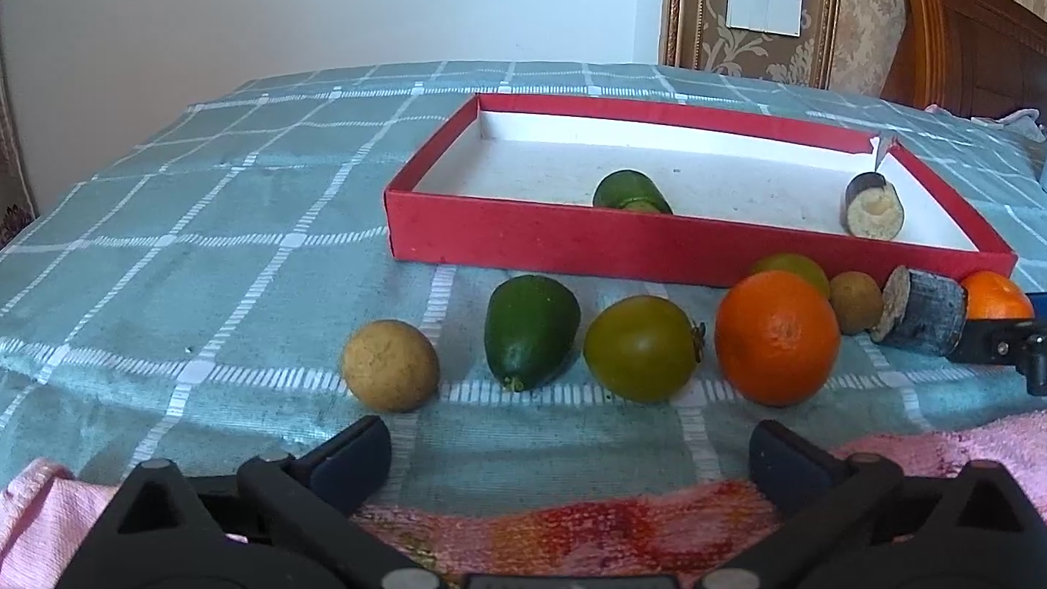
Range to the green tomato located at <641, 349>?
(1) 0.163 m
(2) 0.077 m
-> 1
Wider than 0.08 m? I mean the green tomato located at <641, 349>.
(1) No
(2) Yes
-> 1
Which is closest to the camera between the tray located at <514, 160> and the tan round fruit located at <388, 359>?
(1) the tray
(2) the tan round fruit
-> 2
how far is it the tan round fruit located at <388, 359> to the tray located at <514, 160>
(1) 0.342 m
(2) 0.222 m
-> 2
